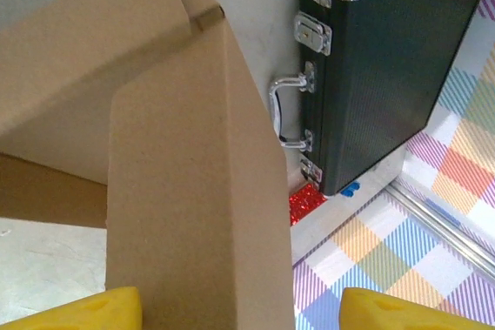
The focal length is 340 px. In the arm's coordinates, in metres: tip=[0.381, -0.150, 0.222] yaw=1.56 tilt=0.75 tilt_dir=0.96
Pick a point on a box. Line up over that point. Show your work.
Box: at (117, 116)
Where the gripper would land: (235, 297)
Error right in the image ≈ 0.003 m
Error up in the image ≈ 0.017 m
Image right, in the arm's axes = (cos(yaw), sin(yaw)) = (cos(1.56), sin(1.56)) = (0.011, 1.000)
Image up, in the arm's axes = (-sin(yaw), cos(yaw)) = (-1.000, 0.011)
Move = error right · image right + error up · image up = 0.003 · (0.011, 1.000) + 0.017 · (-1.000, 0.011) = (-0.017, 0.003) m
New position = tip + move = (0.381, -0.150) + (-0.017, 0.003) = (0.364, -0.147) m
Distance to move = √((-0.017)² + 0.003²) = 0.017 m
Lined up already (within 0.02 m)? 0.017 < 0.02, so yes
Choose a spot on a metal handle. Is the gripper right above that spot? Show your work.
Metal handle: at (304, 81)
Where the gripper would land: (235, 297)
Error right in the image ≈ 0.204 m
Error up in the image ≈ -0.096 m (measured in the arm's xy plane; from this camera angle, the point appears above the landing spot)
Image right, in the arm's axes = (cos(yaw), sin(yaw)) = (cos(1.56), sin(1.56)) = (0.011, 1.000)
Image up, in the arm's axes = (-sin(yaw), cos(yaw)) = (-1.000, 0.011)
Move = error right · image right + error up · image up = 0.204 · (0.011, 1.000) + (-0.096) · (-1.000, 0.011) = (0.098, 0.203) m
New position = tip + move = (0.381, -0.150) + (0.098, 0.203) = (0.479, 0.053) m
Distance to move = √(0.098² + 0.203²) = 0.225 m
Lined up (within 0.02 m)? 0.225 ≥ 0.02, so no
